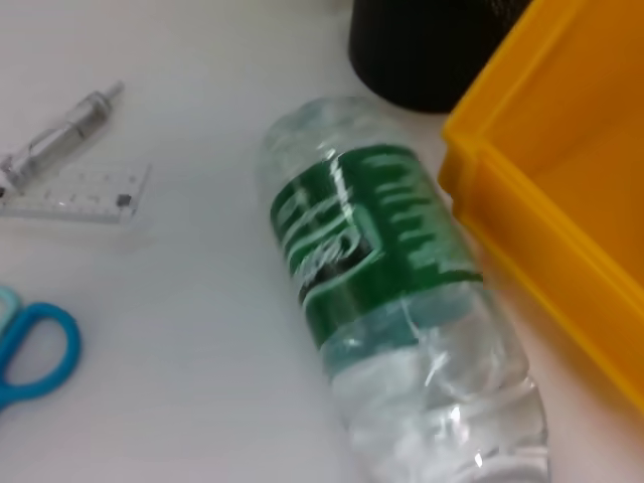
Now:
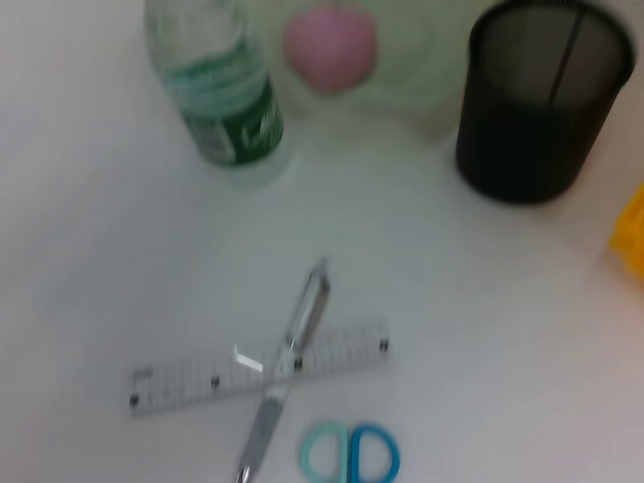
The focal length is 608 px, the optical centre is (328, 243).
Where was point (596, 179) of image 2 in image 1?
hidden
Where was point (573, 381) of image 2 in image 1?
hidden
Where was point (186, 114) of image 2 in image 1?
out of view
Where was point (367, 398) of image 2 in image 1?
[78, 274]
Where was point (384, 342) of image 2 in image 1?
[125, 199]
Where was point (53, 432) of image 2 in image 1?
out of view
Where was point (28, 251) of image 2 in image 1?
out of view
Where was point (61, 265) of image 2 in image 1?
out of view
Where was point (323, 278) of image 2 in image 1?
[102, 108]
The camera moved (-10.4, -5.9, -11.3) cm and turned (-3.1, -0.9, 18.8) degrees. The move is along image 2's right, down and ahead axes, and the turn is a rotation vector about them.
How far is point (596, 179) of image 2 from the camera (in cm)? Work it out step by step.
Same point in image 1: hidden, so can't triangulate
Estimated depth ~ 39.0 cm
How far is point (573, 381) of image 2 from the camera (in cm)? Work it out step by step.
Same point in image 1: hidden, so can't triangulate
Estimated depth ~ 33.5 cm
